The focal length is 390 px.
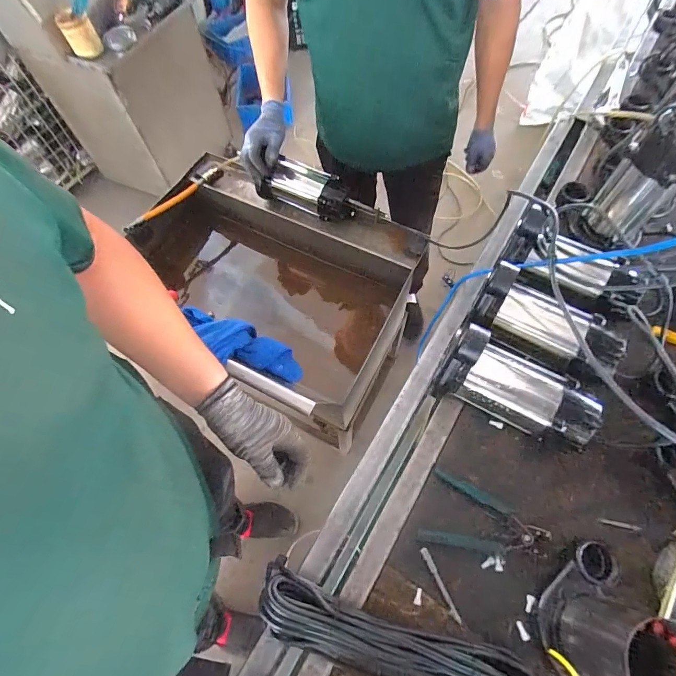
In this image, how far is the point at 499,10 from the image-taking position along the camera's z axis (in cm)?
84.8

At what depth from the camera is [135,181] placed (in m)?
1.766

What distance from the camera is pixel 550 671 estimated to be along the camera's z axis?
0.514 m

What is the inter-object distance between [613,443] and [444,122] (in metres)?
0.804

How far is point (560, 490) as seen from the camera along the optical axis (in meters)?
0.598

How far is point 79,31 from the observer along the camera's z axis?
125.7cm

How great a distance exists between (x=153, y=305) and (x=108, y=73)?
1330mm

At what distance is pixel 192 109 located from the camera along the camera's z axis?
165.5 cm

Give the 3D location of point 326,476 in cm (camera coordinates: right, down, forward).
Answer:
(-4.1, 46.7, 133.6)

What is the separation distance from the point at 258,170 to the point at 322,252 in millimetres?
259

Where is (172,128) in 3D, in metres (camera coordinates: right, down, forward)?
(-0.695, -0.881, 1.651)

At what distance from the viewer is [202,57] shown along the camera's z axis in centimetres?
161.2

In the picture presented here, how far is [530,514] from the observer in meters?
0.584

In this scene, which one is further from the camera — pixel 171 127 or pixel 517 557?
pixel 171 127

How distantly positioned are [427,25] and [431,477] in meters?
0.876

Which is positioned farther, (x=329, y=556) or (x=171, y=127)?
(x=171, y=127)

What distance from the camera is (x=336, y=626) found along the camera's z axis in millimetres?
503

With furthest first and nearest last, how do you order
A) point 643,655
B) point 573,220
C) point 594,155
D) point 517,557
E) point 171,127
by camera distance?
point 171,127
point 594,155
point 573,220
point 517,557
point 643,655

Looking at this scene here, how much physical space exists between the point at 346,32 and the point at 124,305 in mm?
880

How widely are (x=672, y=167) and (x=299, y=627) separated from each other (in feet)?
2.728

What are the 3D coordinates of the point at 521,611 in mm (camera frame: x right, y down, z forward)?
(251, 374, 543)

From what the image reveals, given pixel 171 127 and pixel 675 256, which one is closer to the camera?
pixel 675 256

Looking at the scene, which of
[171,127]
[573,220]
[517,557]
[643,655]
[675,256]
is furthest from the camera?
[171,127]
